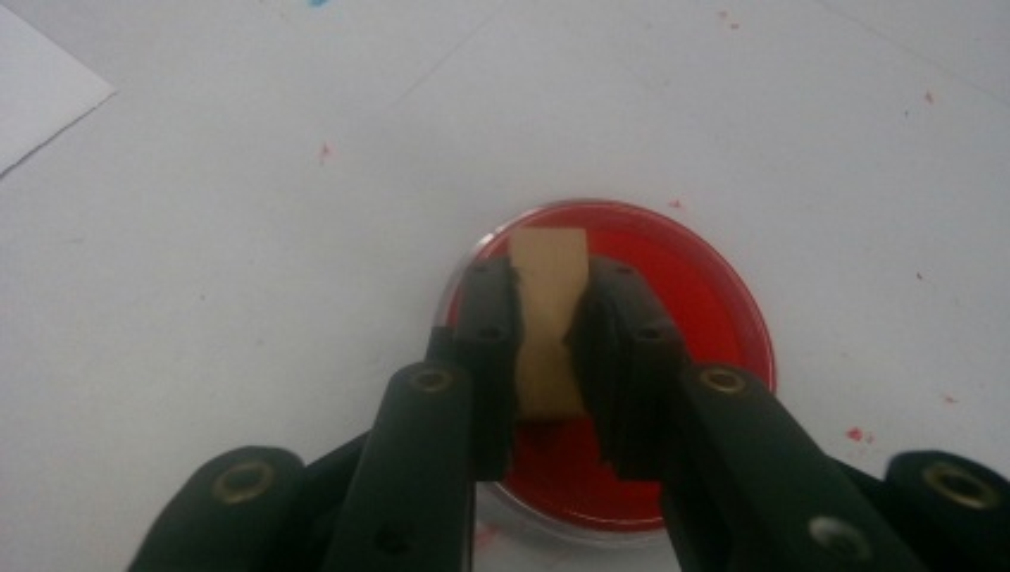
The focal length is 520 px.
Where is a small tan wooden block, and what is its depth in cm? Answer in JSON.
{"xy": [549, 256], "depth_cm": 9.9}
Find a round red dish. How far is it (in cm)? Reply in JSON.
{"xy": [563, 482], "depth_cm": 10.4}
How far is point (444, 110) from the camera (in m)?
0.154
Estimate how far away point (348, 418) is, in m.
0.120
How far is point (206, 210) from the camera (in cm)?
13.5
